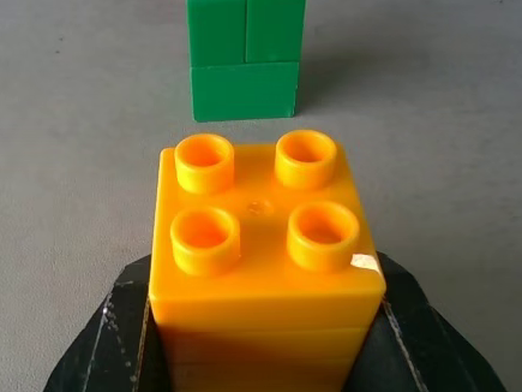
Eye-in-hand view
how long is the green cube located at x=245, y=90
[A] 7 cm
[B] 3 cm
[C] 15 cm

[B] 3 cm

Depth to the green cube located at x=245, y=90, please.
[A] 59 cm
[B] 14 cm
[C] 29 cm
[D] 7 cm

[B] 14 cm

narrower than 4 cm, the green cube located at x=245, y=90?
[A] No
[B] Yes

[B] Yes

